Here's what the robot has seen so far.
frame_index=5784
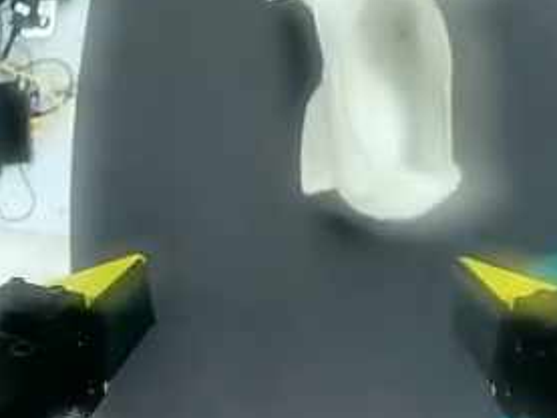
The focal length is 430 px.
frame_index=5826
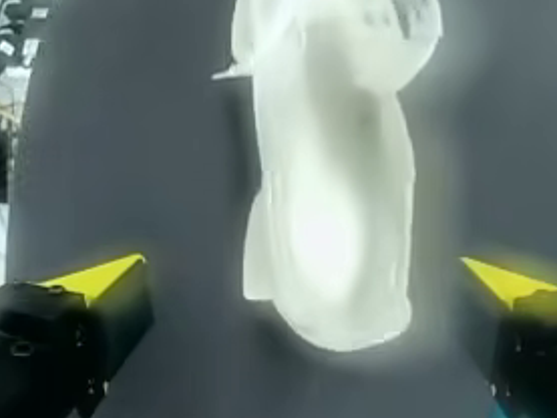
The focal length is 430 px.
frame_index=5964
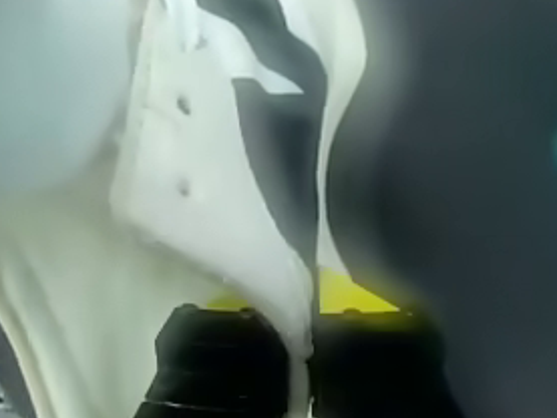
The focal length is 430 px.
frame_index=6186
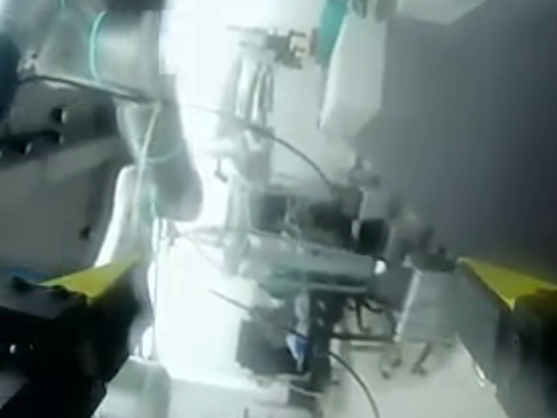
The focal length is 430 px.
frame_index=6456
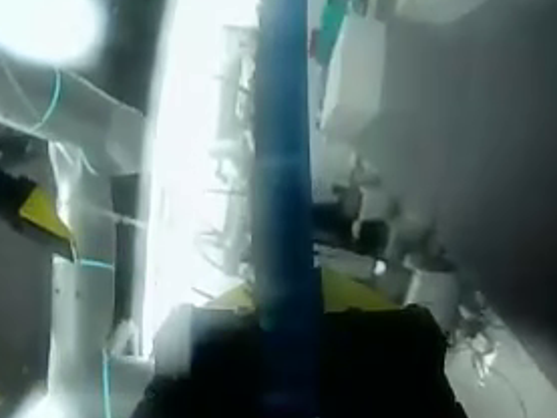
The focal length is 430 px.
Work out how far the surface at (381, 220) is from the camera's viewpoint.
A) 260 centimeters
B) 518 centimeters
A
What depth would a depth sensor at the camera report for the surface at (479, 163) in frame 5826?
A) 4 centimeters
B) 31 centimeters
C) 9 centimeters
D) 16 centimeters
B
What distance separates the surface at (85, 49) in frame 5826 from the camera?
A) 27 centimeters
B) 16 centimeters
A
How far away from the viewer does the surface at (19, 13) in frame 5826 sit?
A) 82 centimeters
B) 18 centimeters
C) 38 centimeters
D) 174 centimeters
A
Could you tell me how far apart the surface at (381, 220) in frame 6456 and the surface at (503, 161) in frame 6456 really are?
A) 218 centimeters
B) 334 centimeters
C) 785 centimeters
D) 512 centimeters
A
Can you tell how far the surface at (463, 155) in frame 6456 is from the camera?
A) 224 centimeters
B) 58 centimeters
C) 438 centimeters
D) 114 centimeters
B
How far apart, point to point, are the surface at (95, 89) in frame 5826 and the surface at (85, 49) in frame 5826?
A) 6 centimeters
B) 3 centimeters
B
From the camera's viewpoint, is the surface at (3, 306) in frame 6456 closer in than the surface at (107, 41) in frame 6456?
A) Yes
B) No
A
